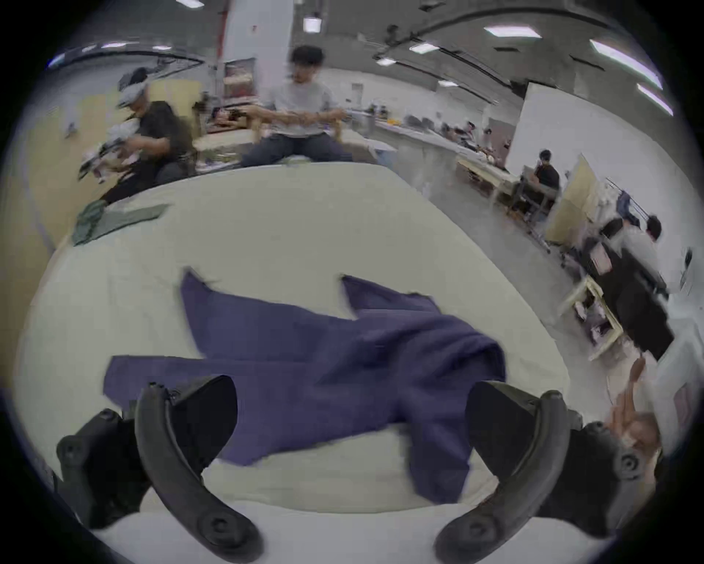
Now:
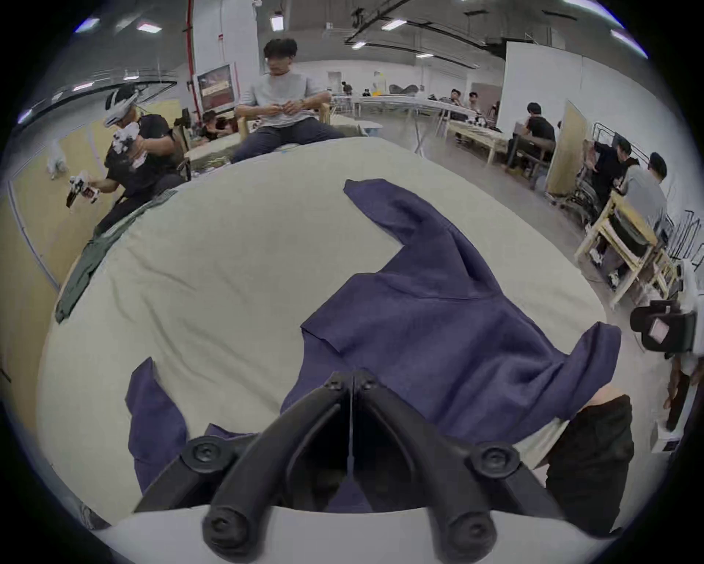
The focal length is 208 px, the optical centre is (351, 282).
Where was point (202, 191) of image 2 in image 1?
[200, 191]
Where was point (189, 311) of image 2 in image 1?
[178, 331]
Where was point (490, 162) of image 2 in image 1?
[492, 201]
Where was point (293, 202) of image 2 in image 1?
[290, 233]
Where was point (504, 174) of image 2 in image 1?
[504, 216]
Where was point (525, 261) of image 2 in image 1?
[499, 329]
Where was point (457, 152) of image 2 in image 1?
[461, 186]
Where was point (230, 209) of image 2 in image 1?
[228, 225]
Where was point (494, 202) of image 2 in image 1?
[483, 259]
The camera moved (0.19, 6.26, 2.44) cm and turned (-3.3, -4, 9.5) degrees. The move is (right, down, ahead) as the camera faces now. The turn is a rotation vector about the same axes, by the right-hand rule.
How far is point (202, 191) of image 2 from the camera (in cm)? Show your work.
Match in image 1: (200, 191)
Lens distortion: too large to triangulate
Depth by eye: about 56.3 cm
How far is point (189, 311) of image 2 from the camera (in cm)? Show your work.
Match in image 1: (178, 331)
Lens distortion: too large to triangulate
Depth by eye: about 25.4 cm
